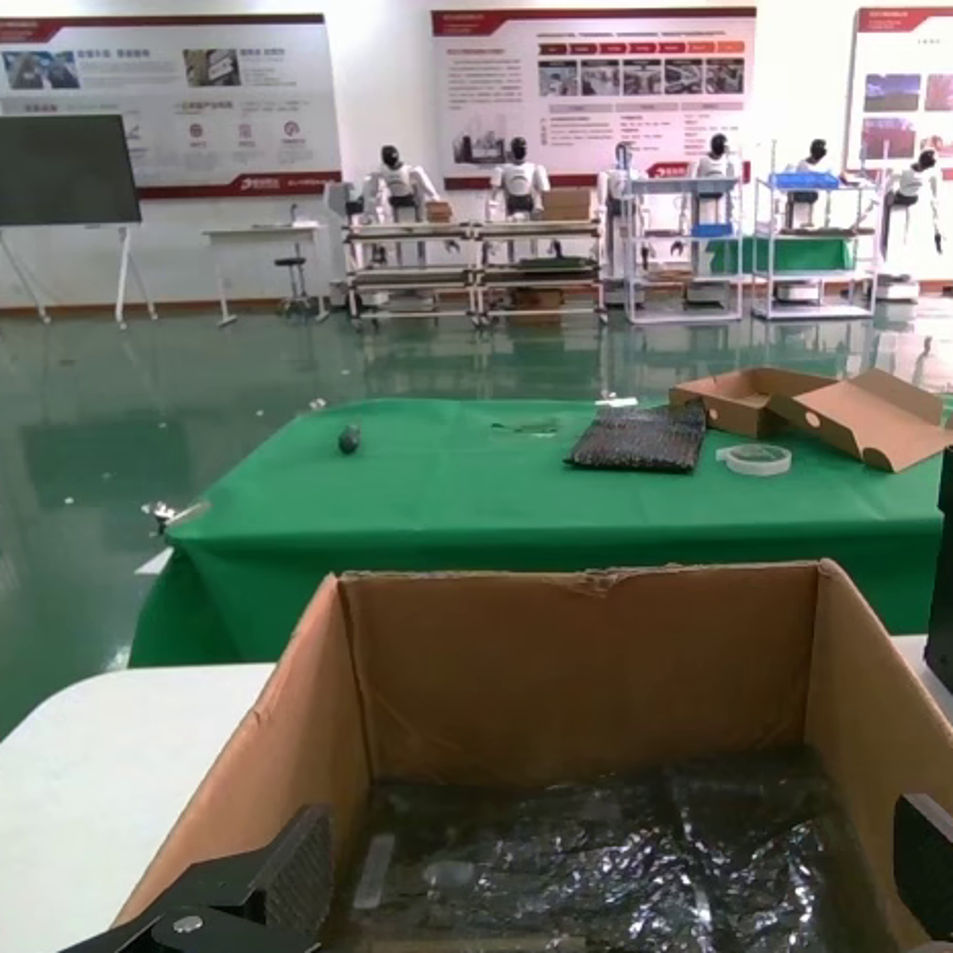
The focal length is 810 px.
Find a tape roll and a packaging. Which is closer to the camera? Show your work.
Tape roll: at (755, 461), depth ≈ 109.9 cm
Packaging: at (632, 870), depth ≈ 35.5 cm
Comparison: 35.5 < 109.9
Closer: packaging
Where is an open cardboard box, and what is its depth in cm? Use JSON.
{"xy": [837, 410], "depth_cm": 115.7}
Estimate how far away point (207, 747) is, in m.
0.541
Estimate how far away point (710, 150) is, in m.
7.153
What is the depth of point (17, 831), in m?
0.475
